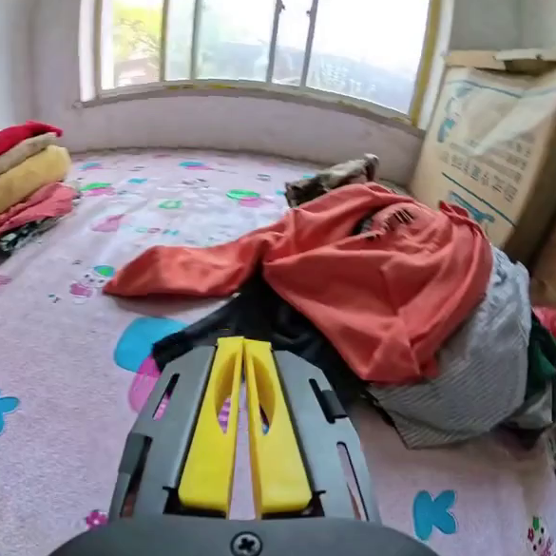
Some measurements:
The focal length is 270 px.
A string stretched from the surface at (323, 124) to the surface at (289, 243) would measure 72 in.
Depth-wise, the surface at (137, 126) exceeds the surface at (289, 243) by 54 in.
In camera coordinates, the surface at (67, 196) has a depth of 33 in.
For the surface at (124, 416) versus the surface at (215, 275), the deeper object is the surface at (215, 275).
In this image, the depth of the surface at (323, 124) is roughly 79 in.
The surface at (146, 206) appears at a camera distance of 40 in.
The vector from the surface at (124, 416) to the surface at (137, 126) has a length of 98 in.
